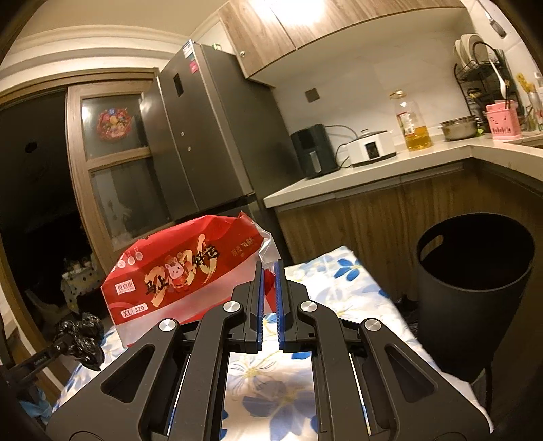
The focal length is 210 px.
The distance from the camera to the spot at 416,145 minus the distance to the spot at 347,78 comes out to -23 centimeters.
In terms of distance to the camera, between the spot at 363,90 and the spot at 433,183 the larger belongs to the spot at 363,90.
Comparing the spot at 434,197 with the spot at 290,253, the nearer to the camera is the spot at 434,197.
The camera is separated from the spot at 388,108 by 101 centimeters.
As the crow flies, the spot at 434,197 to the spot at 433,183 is 6 centimeters.
